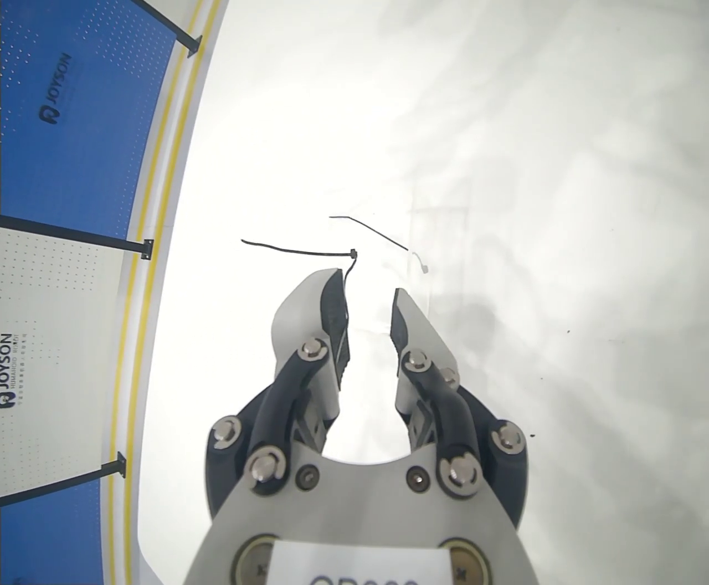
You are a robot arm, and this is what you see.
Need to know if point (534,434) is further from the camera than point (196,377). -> no
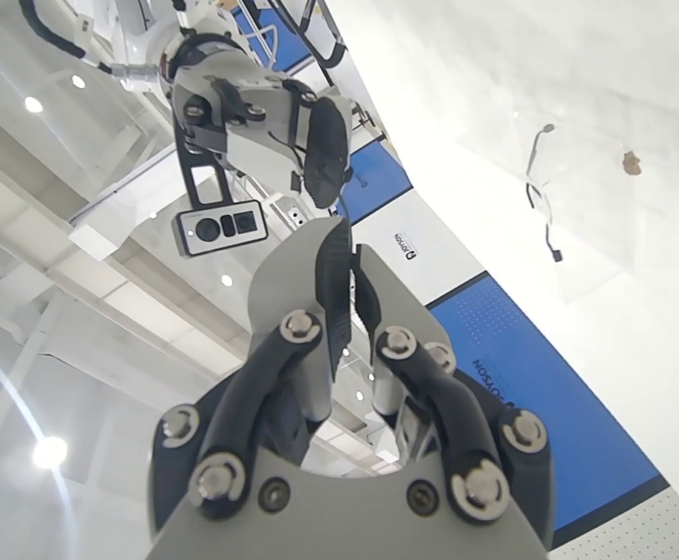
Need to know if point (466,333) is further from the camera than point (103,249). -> no
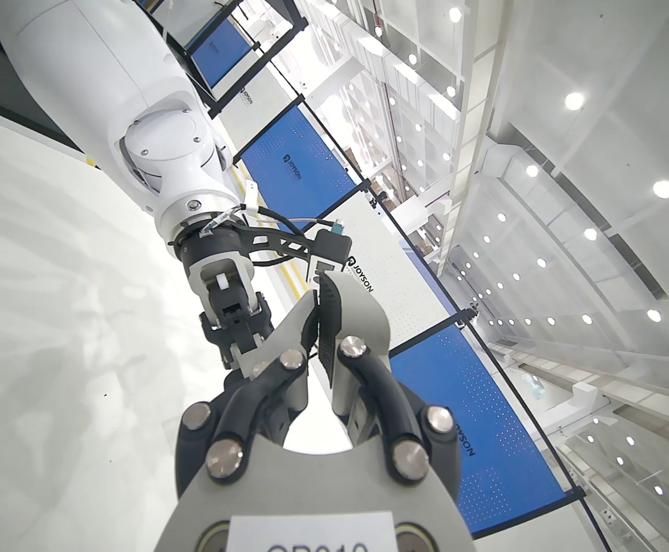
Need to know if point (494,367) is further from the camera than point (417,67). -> no
